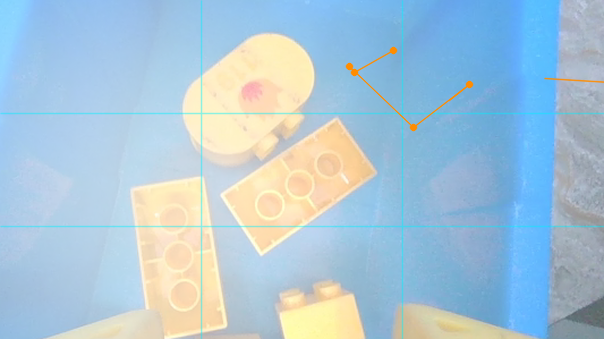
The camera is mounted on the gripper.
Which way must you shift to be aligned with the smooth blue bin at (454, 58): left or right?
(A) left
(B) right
B
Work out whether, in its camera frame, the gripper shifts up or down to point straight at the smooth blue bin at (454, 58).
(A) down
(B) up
B
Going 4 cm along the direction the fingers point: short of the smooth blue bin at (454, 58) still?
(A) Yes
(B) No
A
